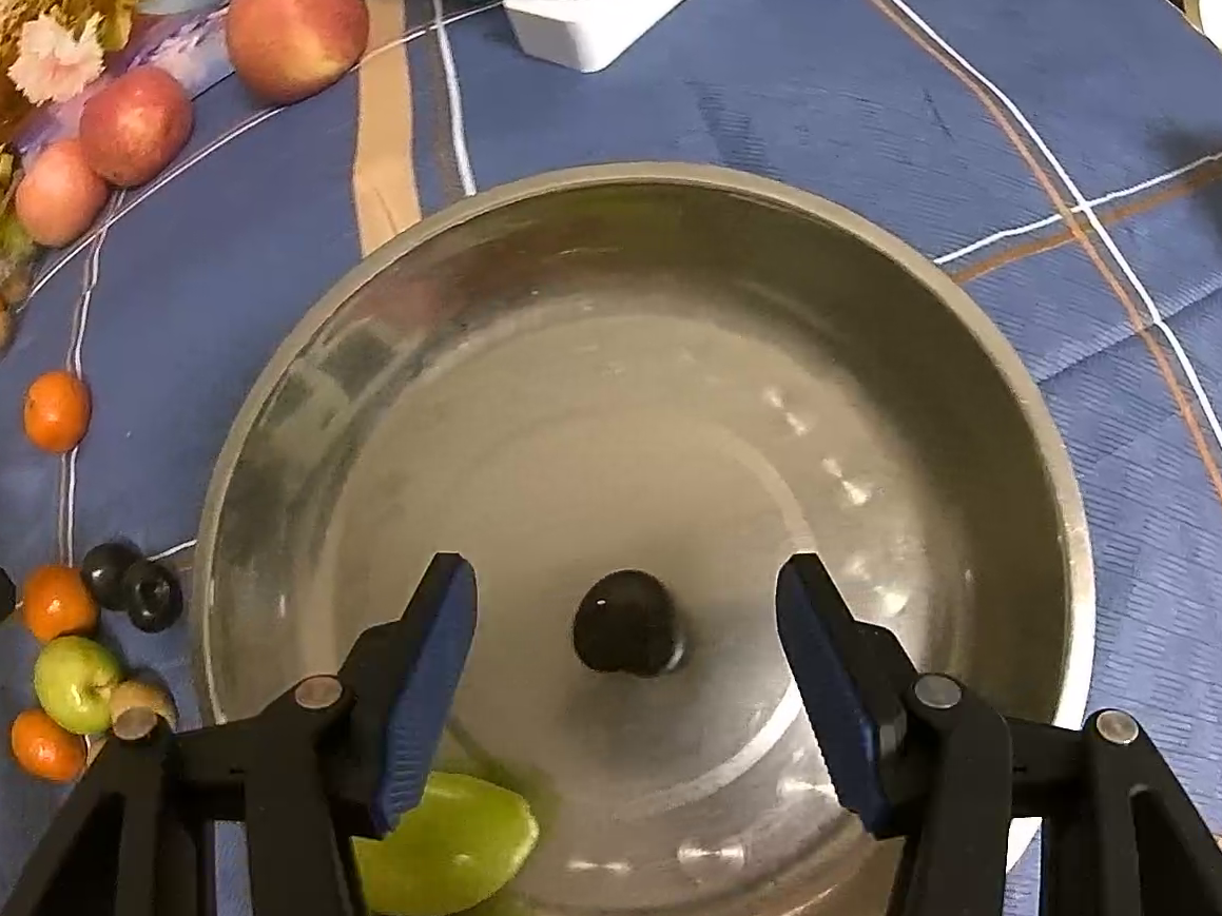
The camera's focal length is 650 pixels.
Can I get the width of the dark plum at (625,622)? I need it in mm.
25 mm.

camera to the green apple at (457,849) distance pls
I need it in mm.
118 mm.

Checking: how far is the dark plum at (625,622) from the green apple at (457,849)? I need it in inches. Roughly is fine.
3 in.

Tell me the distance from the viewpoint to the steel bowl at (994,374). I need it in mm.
132 mm.

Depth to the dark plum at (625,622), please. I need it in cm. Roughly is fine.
14 cm.

